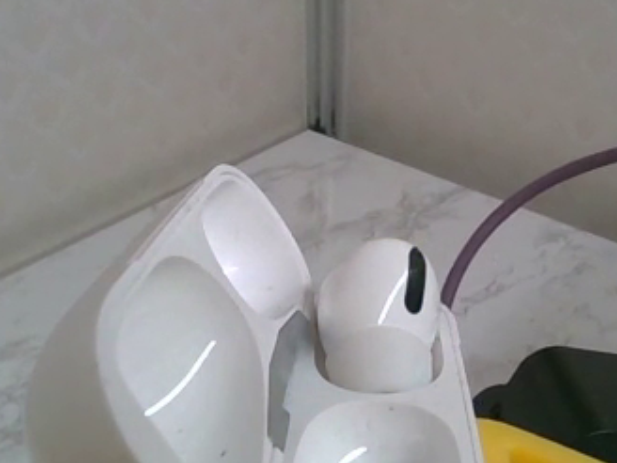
**What's the spatial distance between the white earbud at <379, 313> and point <266, 245>? No need to be exact.**
Approximately 20 mm.

**What distance is the white earbud at <379, 313> from the camera at? No need to be exact.**
Approximately 82 mm.

**please estimate depth for point <228, 266>
No need to be exact.**
Approximately 85 mm.

**Estimate how far from the lens point <264, 230> is. No need to be exact.**
Approximately 96 mm.

**For this image, is point <94, 268> less than 400 mm away from the camera?**
No.

**By what amount is point <298, 72> deeper than point <266, 245>? No need to be exact.**
Approximately 843 mm.

